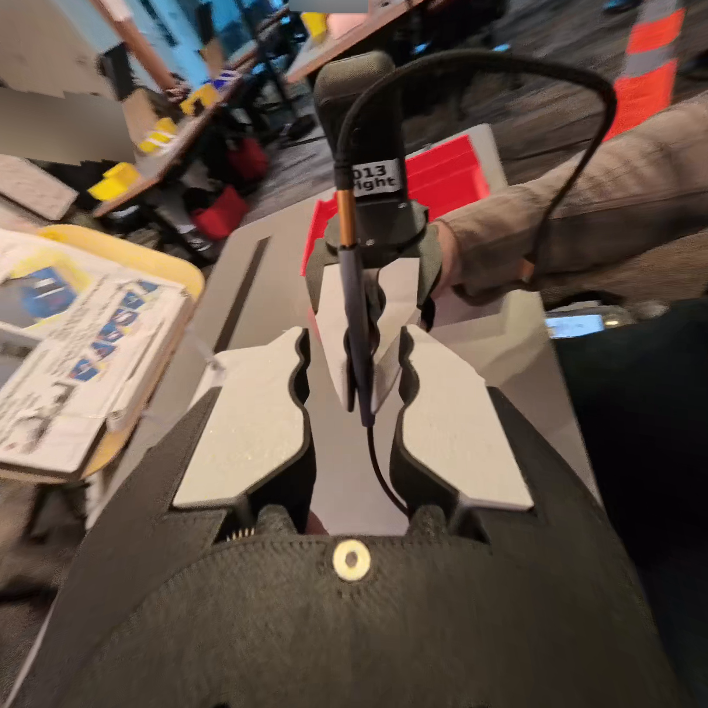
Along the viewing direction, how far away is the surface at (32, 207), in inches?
49.1in.
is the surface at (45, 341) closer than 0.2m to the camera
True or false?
False.
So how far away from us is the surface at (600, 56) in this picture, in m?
1.766m.
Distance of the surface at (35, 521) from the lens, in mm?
1548mm.
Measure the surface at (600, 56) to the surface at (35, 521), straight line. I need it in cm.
410.0cm.
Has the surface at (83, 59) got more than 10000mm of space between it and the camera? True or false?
False.
